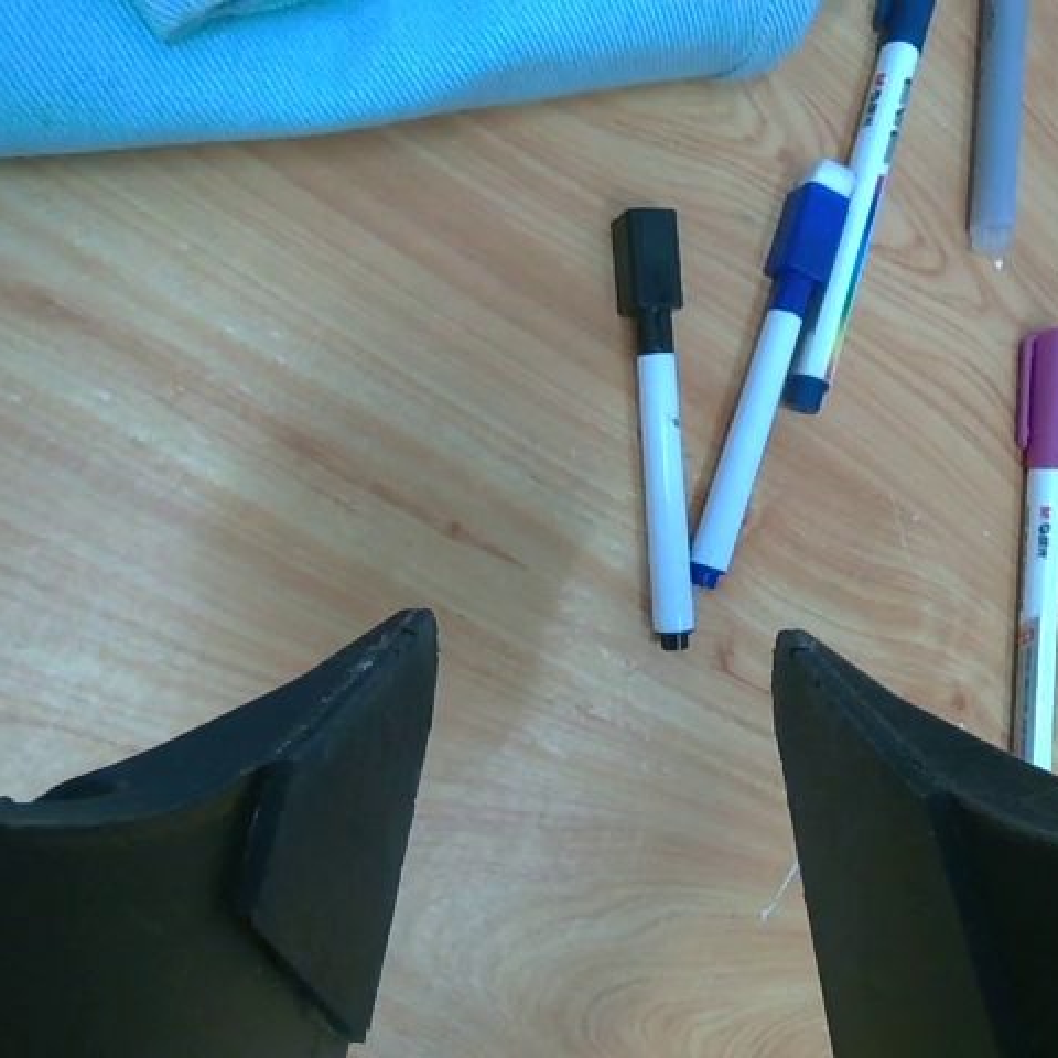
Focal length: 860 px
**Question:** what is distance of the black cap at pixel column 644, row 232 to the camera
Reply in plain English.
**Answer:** 19.8 cm.

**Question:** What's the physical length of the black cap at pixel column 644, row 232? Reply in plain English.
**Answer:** Probably 3.3 cm.

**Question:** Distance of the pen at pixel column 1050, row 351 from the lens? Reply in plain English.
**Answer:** Estimated at 24.4 cm.

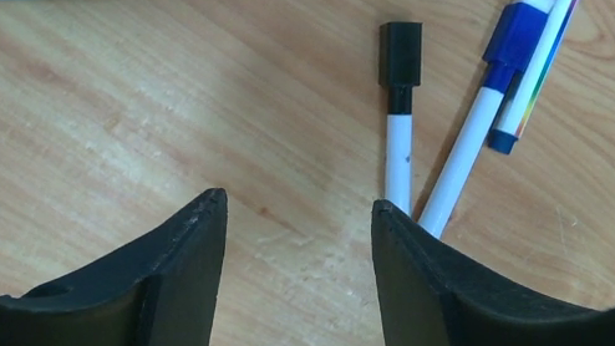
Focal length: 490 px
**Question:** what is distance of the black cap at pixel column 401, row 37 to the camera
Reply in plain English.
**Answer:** 17.3 cm.

